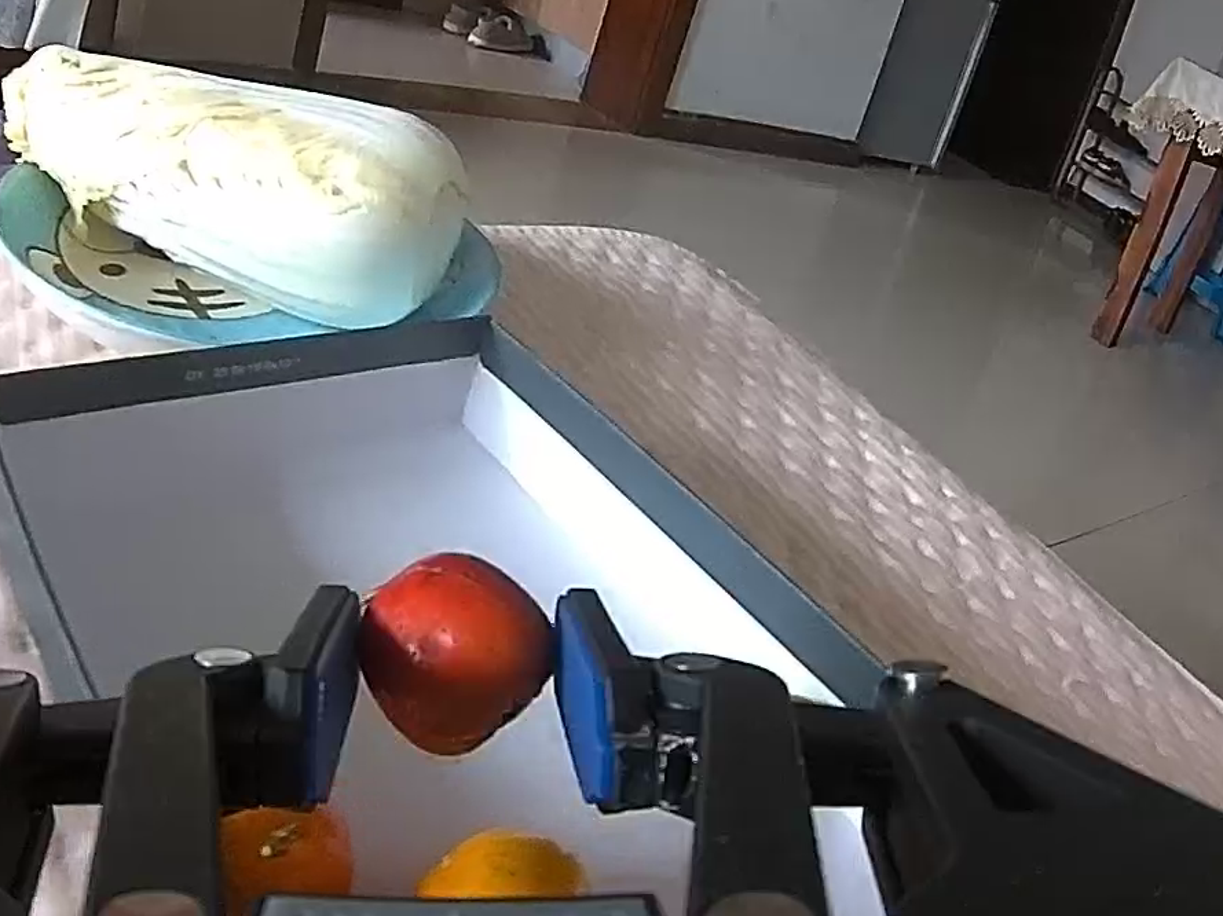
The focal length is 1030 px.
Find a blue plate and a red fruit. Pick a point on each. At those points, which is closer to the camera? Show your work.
Blue plate: at (105, 257), depth ≈ 40.8 cm
Red fruit: at (457, 649), depth ≈ 14.1 cm
Comparison: 14.1 < 40.8
Closer to the camera: red fruit
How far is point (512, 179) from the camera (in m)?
2.239
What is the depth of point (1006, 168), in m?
3.768
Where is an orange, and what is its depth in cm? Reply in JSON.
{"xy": [495, 867], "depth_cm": 18.0}
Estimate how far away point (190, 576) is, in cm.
27.0
